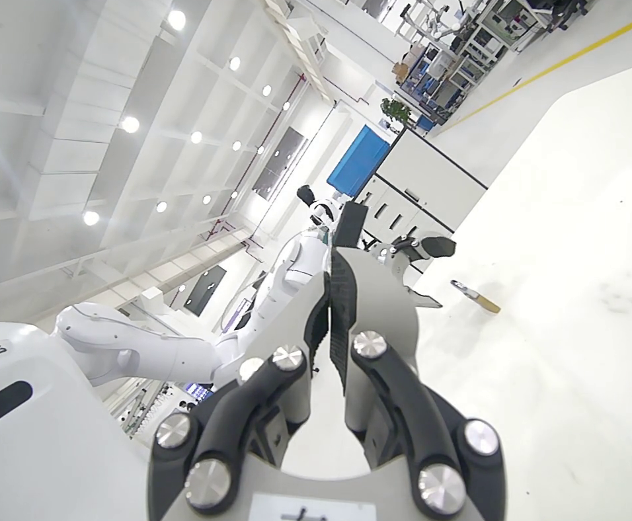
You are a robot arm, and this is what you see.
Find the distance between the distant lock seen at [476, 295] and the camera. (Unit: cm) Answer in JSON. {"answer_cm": 39.2}
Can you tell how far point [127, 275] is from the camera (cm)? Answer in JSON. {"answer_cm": 494.8}
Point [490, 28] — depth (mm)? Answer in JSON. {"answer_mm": 4182}
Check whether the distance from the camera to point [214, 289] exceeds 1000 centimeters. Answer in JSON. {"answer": false}
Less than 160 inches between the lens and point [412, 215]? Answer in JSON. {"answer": true}
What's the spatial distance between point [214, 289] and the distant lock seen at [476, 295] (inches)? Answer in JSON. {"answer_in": 224.4}
